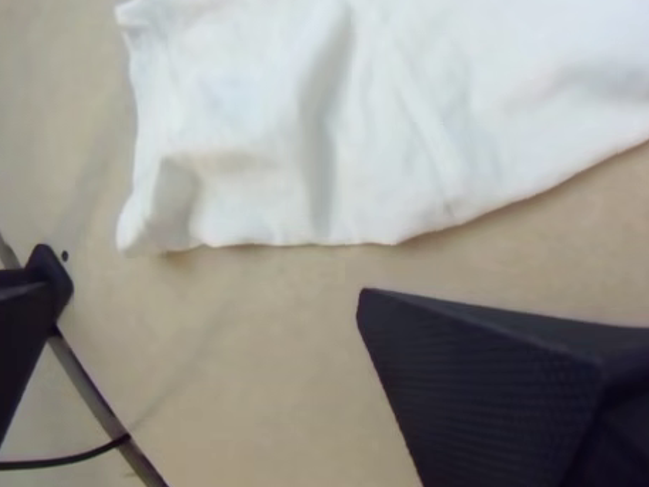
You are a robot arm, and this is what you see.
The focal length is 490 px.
hey which is further back, the point at column 565, row 256 or the point at column 198, row 84 The point at column 198, row 84.
between the sleeve at column 237, row 171 and the point at column 0, row 484 which is further from camera The point at column 0, row 484.
Depth-wise, the point at column 533, row 29 or the point at column 331, row 429: which comes first? The point at column 533, row 29.
What's the length of the vector from the sleeve at column 237, row 171 to the point at column 533, row 29? A rough figure will do. 0.14 m.
